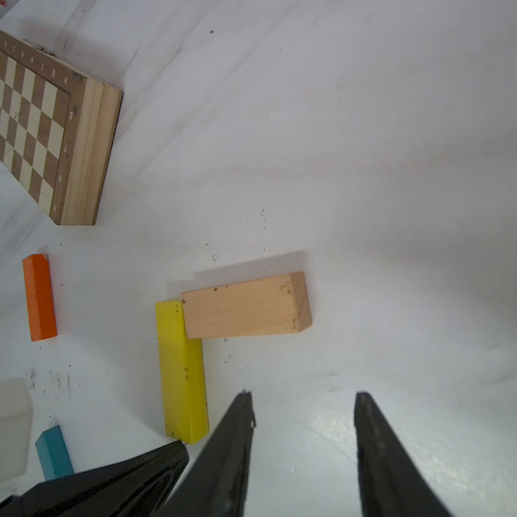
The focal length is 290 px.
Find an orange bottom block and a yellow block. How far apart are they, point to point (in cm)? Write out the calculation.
Orange bottom block: at (35, 263), depth ≈ 31.8 cm
Yellow block: at (179, 350), depth ≈ 19.3 cm
Gap across the image ≈ 21.6 cm
Depth gap = 31.8 - 19.3 = 12.5 cm
Distance = sqrt(gap across the image^2 + depth gap^2) = sqrt(21.6^2 + 12.5^2) = 25.0 cm
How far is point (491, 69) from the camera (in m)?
0.118
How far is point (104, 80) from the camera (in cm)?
26.0
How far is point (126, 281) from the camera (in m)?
0.249
